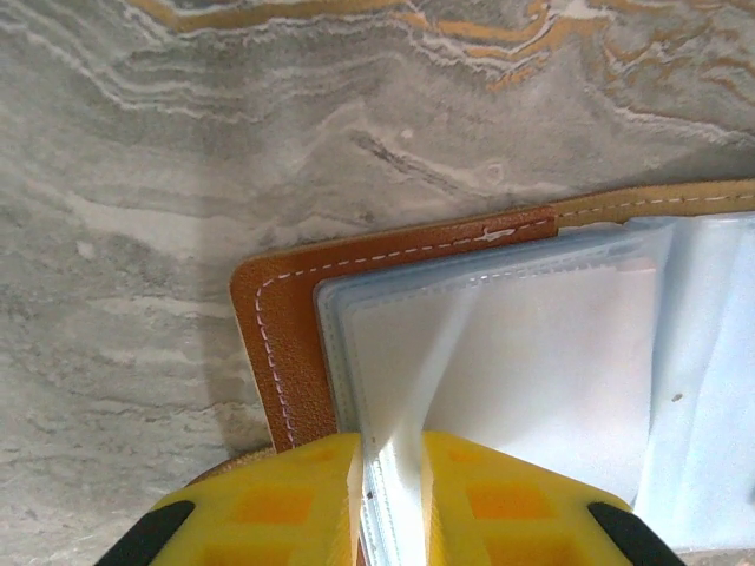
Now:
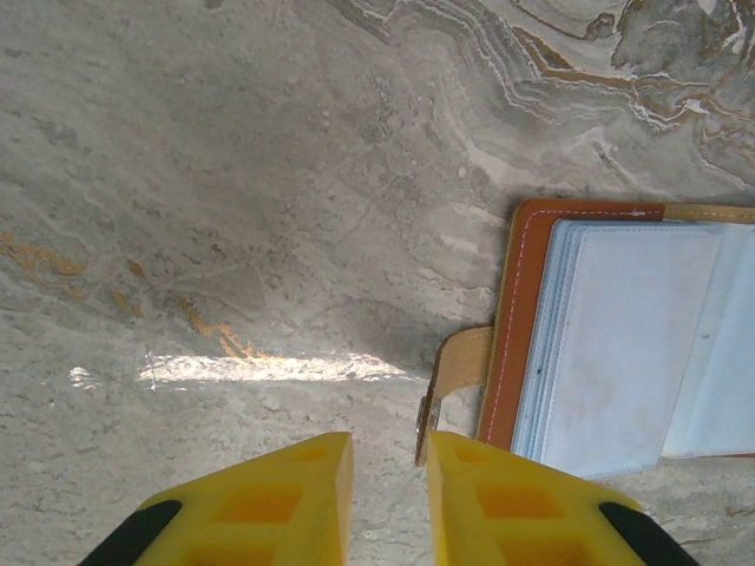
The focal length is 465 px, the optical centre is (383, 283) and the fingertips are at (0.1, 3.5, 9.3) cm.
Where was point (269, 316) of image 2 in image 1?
out of view
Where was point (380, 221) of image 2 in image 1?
out of view
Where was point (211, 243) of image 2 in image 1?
out of view
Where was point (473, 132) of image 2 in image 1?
[71, 178]
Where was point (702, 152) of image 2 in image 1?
[615, 96]
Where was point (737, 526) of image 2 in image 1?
out of view
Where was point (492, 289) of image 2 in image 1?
[243, 402]
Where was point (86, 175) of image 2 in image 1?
out of view
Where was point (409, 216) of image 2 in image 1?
[24, 338]
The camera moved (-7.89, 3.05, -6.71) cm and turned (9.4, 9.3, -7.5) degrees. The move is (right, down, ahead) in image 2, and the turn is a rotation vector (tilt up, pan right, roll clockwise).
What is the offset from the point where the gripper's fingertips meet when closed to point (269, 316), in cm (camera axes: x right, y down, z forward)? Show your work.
Same point in image 1: out of view, so can't triangulate
Depth: about 12.6 cm
Right of the camera = (x - centre x) * depth / focal length = (269 - 383) * 12.6 / 465 = -3.1 cm
Down from the camera = (y - centre y) * depth / focal length = (316 - 283) * 12.6 / 465 = 0.9 cm
From the fingertips = (right, down, depth) - fingertips = (-3.1, 0.9, 12.6) - (0.1, 3.5, 9.3) = (-3.2, -2.6, 3.3) cm
Between the fingers? no
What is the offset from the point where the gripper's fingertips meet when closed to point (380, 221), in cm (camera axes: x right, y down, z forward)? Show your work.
Same point in image 1: out of view, so can't triangulate
Depth: about 12.8 cm
Right of the camera = (x - centre x) * depth / focal length = (380 - 383) * 12.8 / 465 = -0.1 cm
Down from the camera = (y - centre y) * depth / focal length = (221 - 283) * 12.8 / 465 = -1.7 cm
From the fingertips = (right, down, depth) - fingertips = (-0.1, -1.7, 12.8) - (0.1, 3.5, 9.3) = (-0.2, -5.2, 3.5) cm
Between the fingers? no
